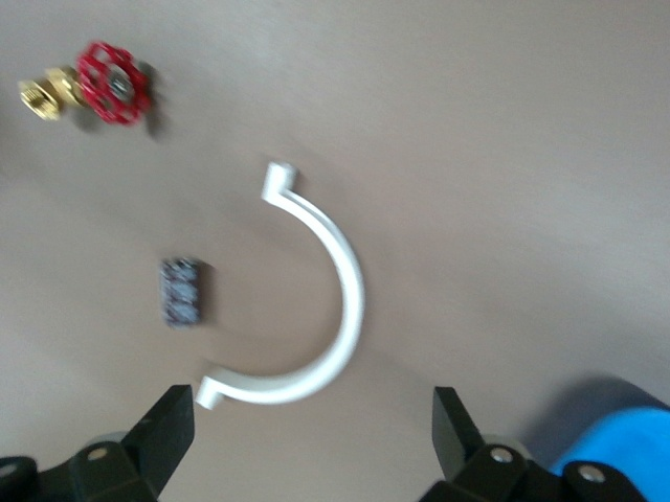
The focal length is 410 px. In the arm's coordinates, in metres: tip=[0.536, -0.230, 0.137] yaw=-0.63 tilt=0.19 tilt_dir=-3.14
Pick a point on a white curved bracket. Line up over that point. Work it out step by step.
White curved bracket: pixel (298, 384)
Where the gripper would land: (349, 312)
Offset right in the picture ≈ -0.039 m
Offset up in the picture ≈ -0.060 m
Picture right, in the arm's axes = (cos(yaw), sin(yaw)) = (cos(-0.63), sin(-0.63)) = (0.808, -0.589)
Picture up, in the arm's axes = (-sin(yaw), cos(yaw)) = (0.589, 0.808)
Move = offset right × picture right + offset up × picture up = -0.039 × (0.808, -0.589) + (-0.060) × (0.589, 0.808) = (-0.067, -0.026) m
New position = tip + move = (0.536, -0.230) + (-0.067, -0.026) = (0.469, -0.256) m
Distance to move = √((-0.067)² + (-0.026)²) = 0.072 m
Lined up before moving (within 0.02 m)? 0.072 ≥ 0.02, so no
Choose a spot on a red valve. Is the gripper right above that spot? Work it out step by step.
Red valve: pixel (112, 84)
Where the gripper would land: (349, 312)
Offset right in the picture ≈ -0.148 m
Offset up in the picture ≈ 0.153 m
Picture right, in the arm's axes = (cos(yaw), sin(yaw)) = (cos(-0.63), sin(-0.63)) = (0.808, -0.589)
Picture up, in the arm's axes = (-sin(yaw), cos(yaw)) = (0.589, 0.808)
Move = offset right × picture right + offset up × picture up = -0.148 × (0.808, -0.589) + 0.153 × (0.589, 0.808) = (-0.029, 0.211) m
New position = tip + move = (0.536, -0.230) + (-0.029, 0.211) = (0.507, -0.019) m
Distance to move = √((-0.029)² + 0.211²) = 0.213 m
Lined up (within 0.02 m)? 0.213 ≥ 0.02, so no
